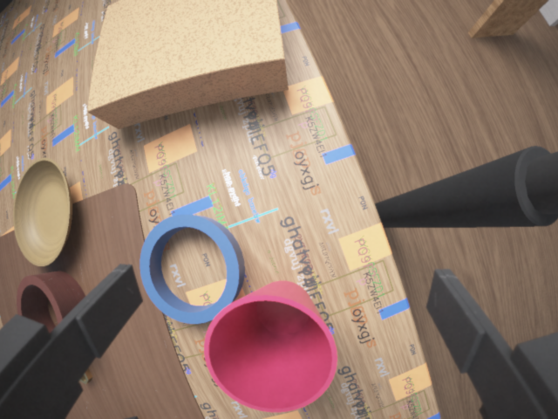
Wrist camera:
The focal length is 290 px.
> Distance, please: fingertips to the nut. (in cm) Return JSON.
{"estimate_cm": 34.8}
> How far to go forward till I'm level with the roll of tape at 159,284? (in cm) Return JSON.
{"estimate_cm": 13.7}
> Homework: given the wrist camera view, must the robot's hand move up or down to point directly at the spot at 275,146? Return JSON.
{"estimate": "up"}
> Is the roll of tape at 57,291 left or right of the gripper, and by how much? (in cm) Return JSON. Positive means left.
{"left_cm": 25.3}
